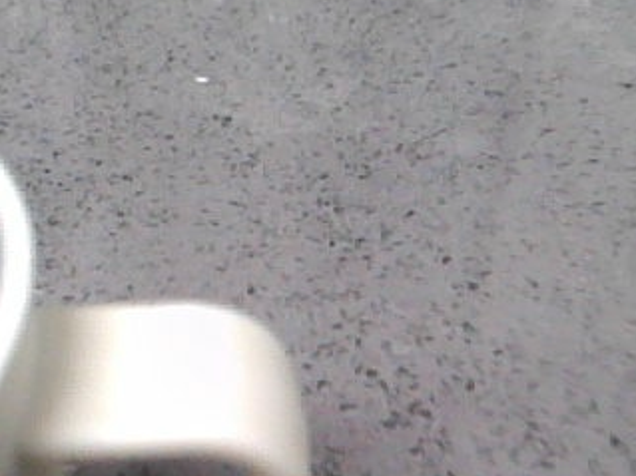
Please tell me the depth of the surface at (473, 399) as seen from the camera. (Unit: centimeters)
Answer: It's 20.3 cm away.
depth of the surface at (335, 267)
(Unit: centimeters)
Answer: That's 23.2 cm.
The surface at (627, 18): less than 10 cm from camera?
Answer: No
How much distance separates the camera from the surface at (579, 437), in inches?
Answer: Around 7.8 in.
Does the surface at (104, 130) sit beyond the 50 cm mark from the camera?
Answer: No
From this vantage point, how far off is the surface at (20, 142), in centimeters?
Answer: Estimated at 26.6 cm.
